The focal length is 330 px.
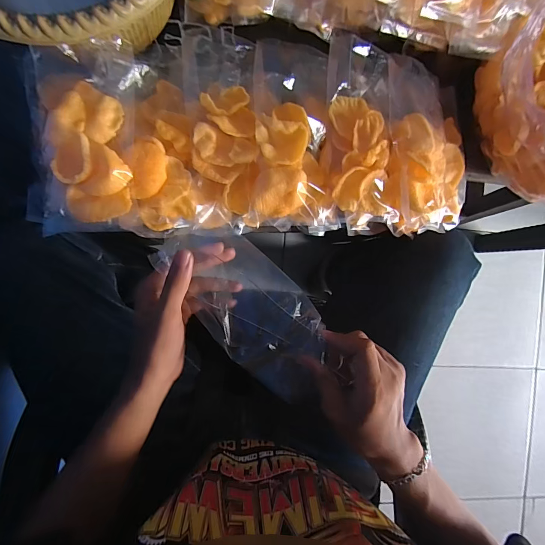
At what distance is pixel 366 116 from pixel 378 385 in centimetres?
28.2

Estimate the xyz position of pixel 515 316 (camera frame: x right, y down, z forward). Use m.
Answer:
(0.742, 0.134, 1.006)

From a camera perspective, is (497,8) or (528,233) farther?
(528,233)

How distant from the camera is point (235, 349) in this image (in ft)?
1.037

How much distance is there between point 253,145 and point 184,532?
362 millimetres

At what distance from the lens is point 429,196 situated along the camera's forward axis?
393 millimetres

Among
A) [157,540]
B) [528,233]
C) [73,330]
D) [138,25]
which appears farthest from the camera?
[528,233]

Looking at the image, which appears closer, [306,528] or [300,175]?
[306,528]

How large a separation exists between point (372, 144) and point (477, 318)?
880 mm

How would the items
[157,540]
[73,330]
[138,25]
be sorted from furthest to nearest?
[73,330] > [138,25] > [157,540]

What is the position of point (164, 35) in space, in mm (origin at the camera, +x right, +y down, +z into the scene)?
(-130, -285, 396)

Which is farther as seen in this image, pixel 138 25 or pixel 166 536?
pixel 138 25

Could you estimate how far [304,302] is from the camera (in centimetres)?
32.2

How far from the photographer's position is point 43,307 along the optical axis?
48.5 cm

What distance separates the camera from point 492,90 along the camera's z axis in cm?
41.3

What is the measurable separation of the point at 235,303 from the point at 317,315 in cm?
10.1

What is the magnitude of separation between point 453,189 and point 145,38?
1.346 ft

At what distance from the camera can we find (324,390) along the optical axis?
12.12 inches

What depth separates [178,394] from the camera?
0.417m

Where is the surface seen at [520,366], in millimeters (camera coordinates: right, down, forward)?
(765, 292, 1016)

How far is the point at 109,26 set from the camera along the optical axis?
280mm

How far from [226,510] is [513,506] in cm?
118.6

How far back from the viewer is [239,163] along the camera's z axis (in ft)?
1.178
